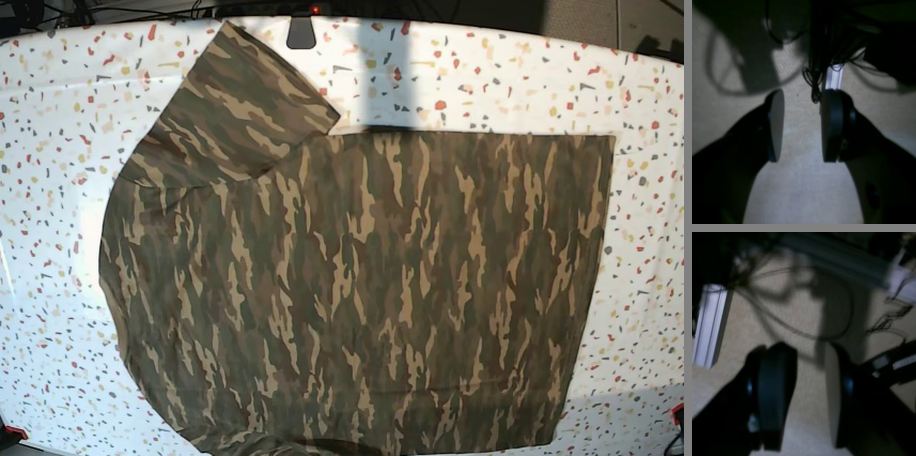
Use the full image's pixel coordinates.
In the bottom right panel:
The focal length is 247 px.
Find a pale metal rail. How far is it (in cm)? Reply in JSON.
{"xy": [709, 323], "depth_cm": 53.4}
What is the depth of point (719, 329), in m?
0.54
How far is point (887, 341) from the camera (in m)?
0.55
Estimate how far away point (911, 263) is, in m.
0.45
